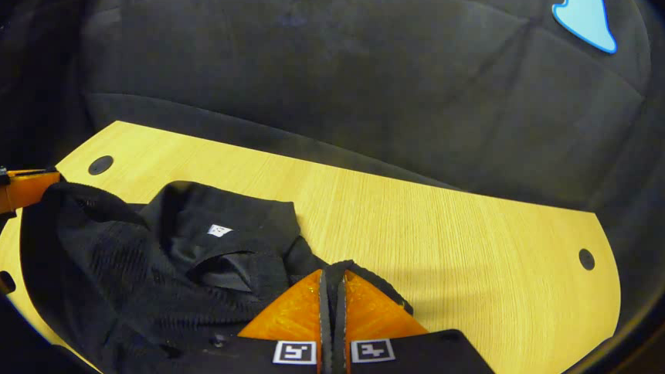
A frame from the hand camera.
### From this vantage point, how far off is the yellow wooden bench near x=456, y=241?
~9.9 in

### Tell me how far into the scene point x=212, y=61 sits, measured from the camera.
~13.9 in

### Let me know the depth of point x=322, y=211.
~10.6 in

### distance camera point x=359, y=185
~12.2 in

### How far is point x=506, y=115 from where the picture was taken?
~11.7 in

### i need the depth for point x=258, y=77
~14.0 in

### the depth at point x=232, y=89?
~15.0 in

